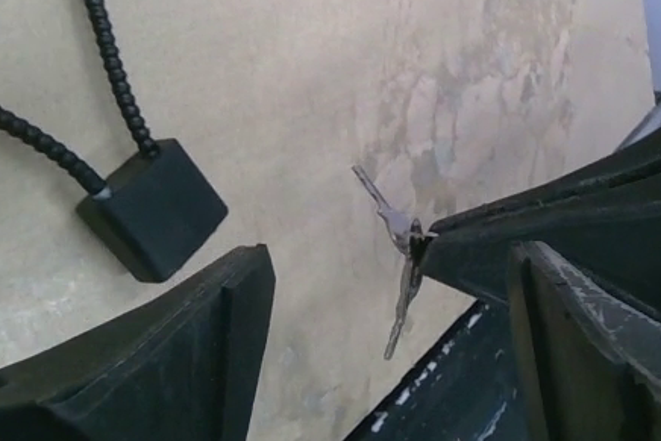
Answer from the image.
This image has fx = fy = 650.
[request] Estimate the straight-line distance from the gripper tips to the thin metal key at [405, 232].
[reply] Roughly 4.7 centimeters.
